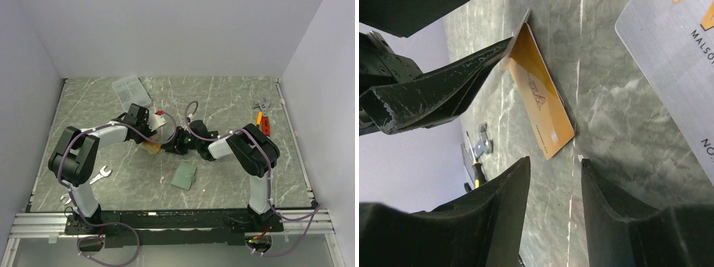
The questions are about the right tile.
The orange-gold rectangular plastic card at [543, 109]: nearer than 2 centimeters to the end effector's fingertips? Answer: No.
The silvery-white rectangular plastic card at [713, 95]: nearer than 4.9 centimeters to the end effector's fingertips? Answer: No.
